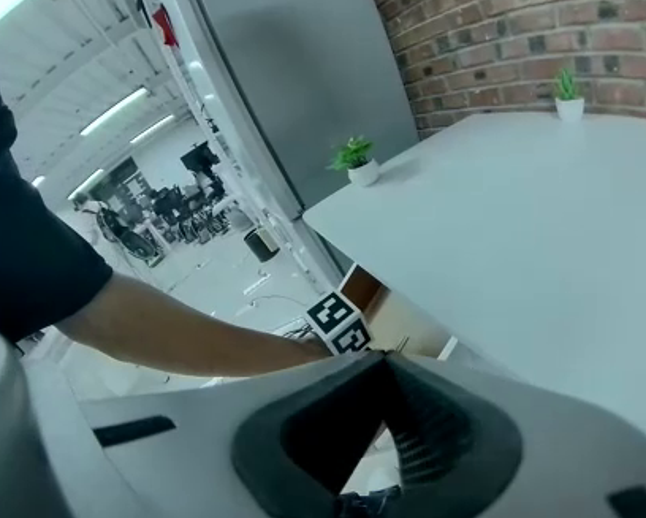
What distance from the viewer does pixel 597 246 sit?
122 millimetres

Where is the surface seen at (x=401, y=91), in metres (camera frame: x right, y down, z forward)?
(0.230, -0.546, 0.635)

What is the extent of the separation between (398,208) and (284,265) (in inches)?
68.81

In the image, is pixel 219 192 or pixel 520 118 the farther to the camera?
pixel 219 192

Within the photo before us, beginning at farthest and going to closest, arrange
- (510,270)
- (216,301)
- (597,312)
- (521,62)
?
1. (216,301)
2. (521,62)
3. (510,270)
4. (597,312)

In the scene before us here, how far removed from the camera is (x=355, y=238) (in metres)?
0.331

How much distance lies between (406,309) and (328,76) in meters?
0.628

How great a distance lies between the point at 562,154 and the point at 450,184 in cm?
19.2

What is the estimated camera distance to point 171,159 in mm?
3898

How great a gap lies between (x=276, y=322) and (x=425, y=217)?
142.5 cm

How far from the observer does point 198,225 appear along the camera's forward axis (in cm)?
378.3

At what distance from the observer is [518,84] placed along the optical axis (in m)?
0.368

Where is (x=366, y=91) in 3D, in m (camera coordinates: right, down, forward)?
(0.107, -0.493, 0.598)

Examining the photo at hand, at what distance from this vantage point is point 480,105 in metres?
0.502

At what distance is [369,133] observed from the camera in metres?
0.655

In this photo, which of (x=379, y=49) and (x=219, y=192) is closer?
(x=379, y=49)

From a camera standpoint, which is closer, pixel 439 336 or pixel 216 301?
pixel 439 336

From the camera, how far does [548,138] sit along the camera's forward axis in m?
0.267

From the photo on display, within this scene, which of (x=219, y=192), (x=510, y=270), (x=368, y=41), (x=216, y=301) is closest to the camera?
(x=510, y=270)

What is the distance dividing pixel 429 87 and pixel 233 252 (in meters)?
2.614

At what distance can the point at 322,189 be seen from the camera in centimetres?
66.7

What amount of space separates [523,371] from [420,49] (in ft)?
2.832

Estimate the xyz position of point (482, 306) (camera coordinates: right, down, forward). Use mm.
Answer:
(125, 41, 162)
